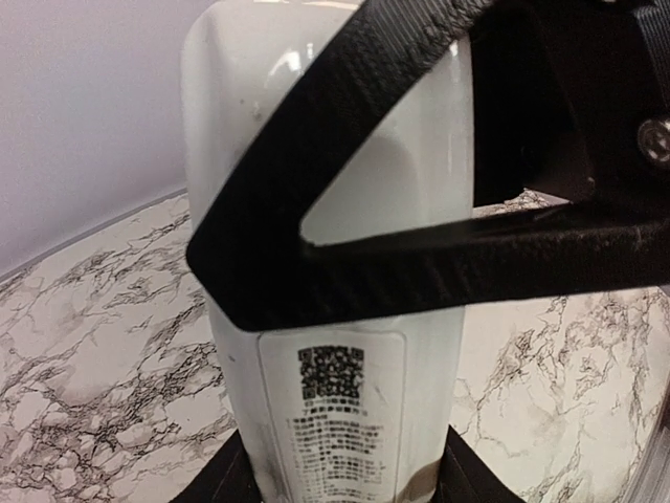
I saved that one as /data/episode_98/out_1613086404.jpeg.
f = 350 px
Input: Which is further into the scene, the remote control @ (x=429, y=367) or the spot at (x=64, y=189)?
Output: the spot at (x=64, y=189)
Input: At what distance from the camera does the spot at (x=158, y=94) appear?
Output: approx. 43.8 cm
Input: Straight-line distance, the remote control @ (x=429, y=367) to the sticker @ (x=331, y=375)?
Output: approx. 1.7 cm
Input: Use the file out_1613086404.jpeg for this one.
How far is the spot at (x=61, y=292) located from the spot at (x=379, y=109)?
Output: approx. 50.6 cm
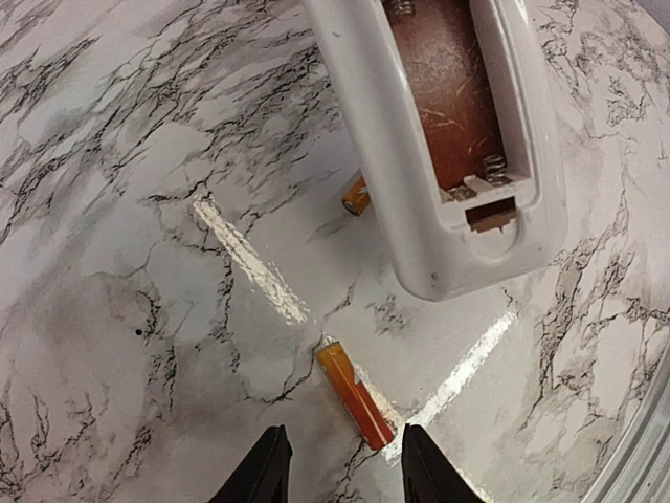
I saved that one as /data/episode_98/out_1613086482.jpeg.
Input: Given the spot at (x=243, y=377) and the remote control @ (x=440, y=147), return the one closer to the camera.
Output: the remote control @ (x=440, y=147)
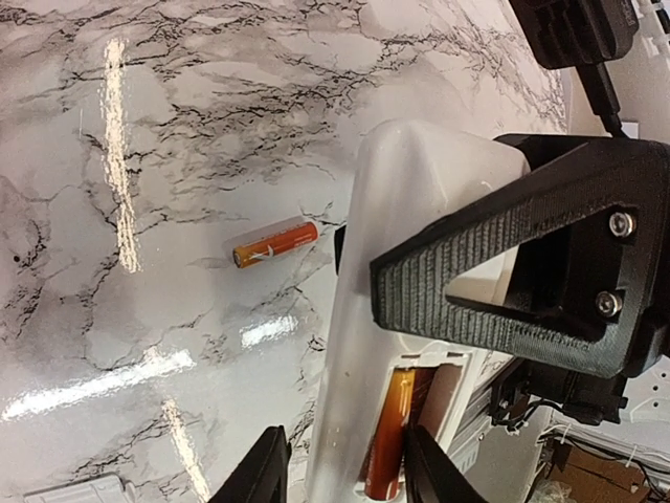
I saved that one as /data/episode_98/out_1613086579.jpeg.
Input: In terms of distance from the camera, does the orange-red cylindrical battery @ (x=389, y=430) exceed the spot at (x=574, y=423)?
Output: no
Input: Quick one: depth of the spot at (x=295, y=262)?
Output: approx. 18.2 cm
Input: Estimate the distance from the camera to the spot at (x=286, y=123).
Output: approx. 16.8 cm
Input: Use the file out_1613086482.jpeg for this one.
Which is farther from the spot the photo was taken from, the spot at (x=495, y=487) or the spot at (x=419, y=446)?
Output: the spot at (x=495, y=487)
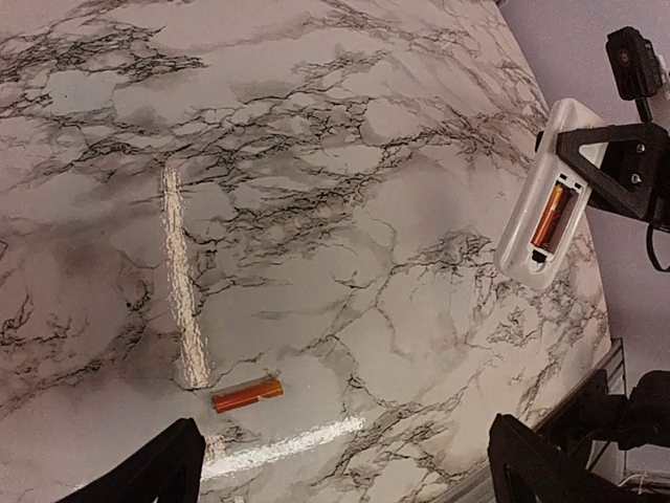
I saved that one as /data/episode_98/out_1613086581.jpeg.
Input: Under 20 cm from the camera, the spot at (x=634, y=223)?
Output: no
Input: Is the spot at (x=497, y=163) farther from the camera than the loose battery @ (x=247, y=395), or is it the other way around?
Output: the spot at (x=497, y=163)
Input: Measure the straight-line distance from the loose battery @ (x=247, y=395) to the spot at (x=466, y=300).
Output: approx. 20.6 cm
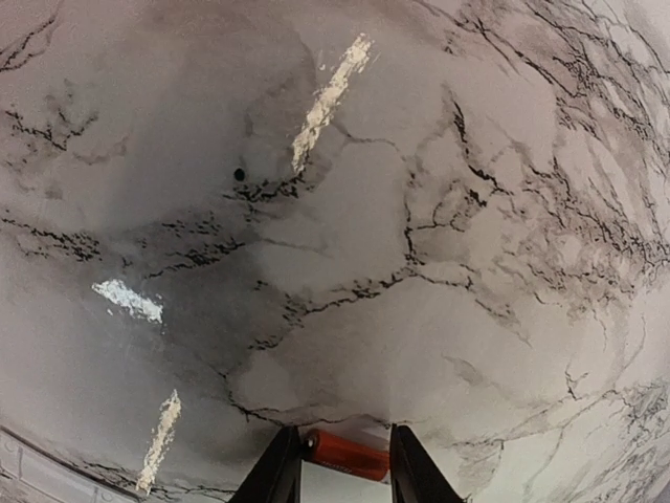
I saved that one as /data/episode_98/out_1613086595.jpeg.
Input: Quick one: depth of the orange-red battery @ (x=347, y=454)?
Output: approx. 9.6 cm
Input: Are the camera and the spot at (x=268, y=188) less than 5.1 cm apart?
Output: no
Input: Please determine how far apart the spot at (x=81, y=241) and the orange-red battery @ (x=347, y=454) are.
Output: approx. 9.4 cm
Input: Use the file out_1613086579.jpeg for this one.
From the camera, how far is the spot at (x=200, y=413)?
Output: approx. 15.6 cm
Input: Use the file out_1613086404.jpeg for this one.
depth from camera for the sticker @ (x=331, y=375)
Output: approx. 5.8 cm
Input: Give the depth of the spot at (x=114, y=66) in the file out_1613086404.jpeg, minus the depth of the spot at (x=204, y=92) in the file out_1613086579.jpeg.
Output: 22.8 cm
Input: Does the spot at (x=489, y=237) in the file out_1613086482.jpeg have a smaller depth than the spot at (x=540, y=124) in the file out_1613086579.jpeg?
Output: yes
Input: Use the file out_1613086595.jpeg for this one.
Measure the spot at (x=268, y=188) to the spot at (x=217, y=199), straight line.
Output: approx. 1.2 cm
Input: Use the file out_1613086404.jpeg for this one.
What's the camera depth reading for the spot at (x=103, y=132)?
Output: approx. 41.3 cm
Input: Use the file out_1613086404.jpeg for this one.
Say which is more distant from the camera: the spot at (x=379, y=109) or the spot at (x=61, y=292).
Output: the spot at (x=61, y=292)
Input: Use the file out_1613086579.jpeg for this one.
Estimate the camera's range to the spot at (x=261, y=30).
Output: approx. 15.0 cm
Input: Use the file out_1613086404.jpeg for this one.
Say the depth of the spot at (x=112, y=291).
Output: approx. 38.0 cm
